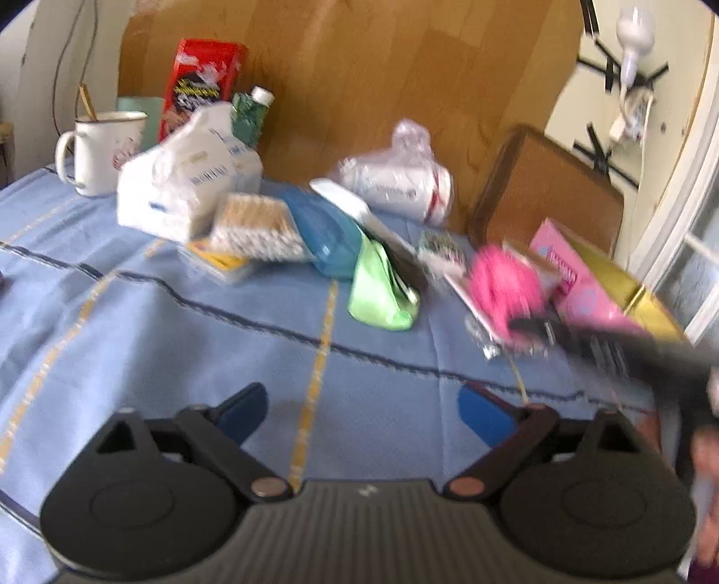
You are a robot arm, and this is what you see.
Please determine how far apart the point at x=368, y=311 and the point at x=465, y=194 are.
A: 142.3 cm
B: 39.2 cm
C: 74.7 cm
B
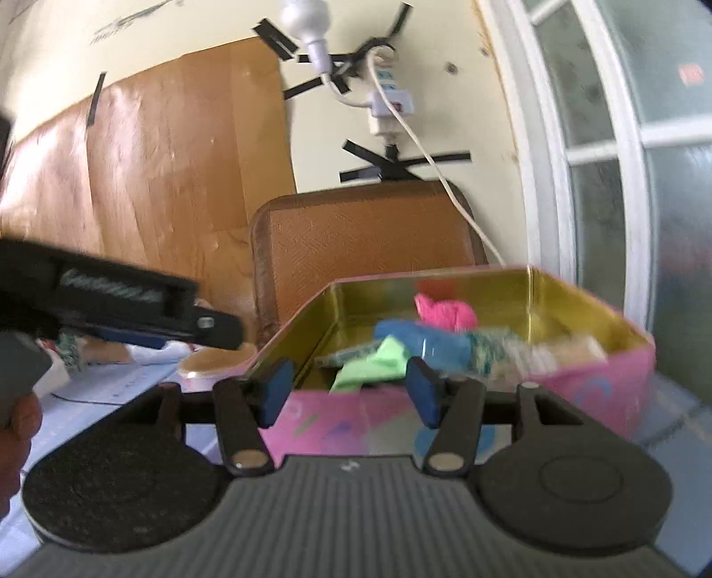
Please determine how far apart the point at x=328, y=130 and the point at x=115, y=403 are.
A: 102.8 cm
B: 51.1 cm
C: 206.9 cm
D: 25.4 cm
B
